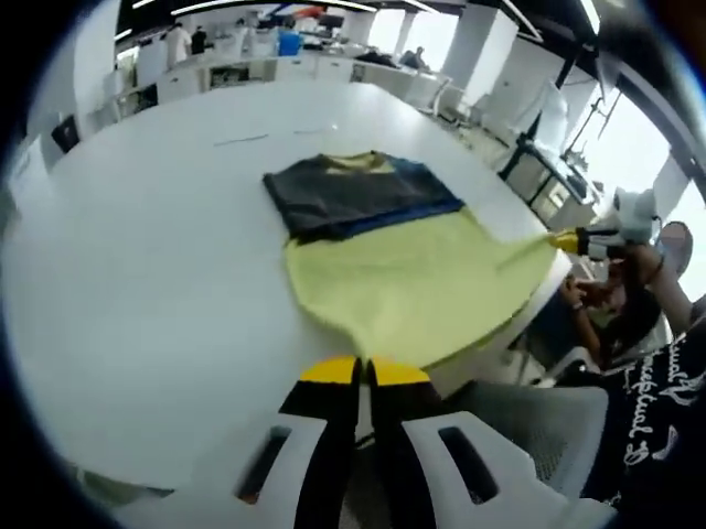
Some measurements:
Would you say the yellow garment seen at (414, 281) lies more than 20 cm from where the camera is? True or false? true
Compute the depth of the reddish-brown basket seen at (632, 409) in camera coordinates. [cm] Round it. not in view
